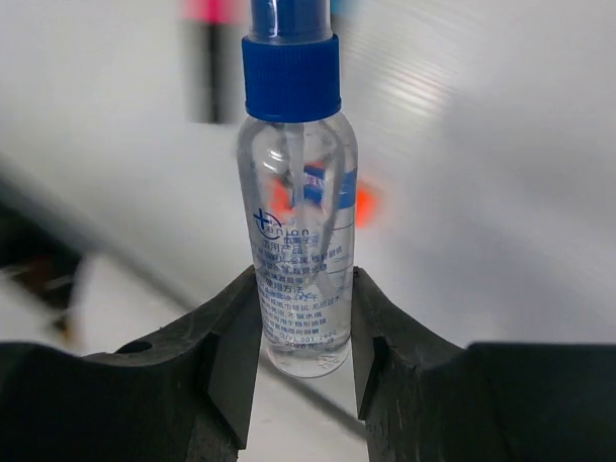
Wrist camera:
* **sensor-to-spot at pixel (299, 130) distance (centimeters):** 8.9
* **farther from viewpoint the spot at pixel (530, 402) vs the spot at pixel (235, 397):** spot at pixel (235, 397)
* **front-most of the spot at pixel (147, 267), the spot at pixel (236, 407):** spot at pixel (236, 407)
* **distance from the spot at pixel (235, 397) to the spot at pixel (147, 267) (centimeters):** 31.8
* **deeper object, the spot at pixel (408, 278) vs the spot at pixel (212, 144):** spot at pixel (212, 144)
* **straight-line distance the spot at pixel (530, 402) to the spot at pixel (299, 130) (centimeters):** 7.1
